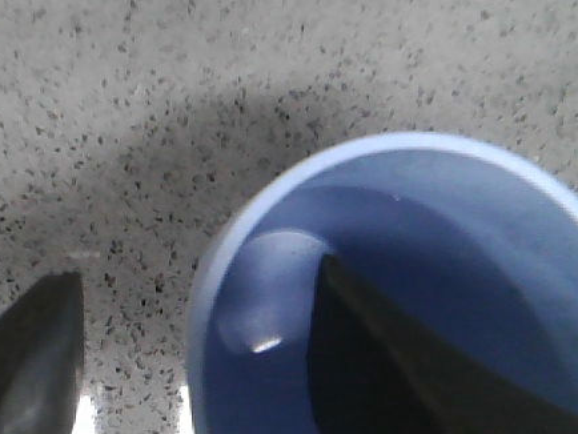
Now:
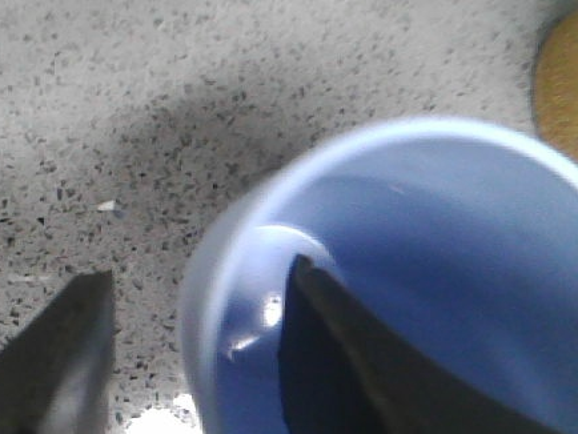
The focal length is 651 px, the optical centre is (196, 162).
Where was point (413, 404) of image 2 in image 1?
on the gripper
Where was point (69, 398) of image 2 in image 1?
on the gripper
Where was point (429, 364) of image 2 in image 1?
on the gripper
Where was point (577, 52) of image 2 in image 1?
out of view
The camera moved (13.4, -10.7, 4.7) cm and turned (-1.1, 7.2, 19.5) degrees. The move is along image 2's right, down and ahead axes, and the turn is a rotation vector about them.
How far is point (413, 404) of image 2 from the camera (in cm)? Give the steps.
Match in image 1: it moves with the camera, so can't triangulate
Estimated depth ≈ 7.4 cm
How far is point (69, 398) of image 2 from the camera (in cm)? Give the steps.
Match in image 1: it moves with the camera, so can't triangulate
Estimated depth ≈ 8.5 cm
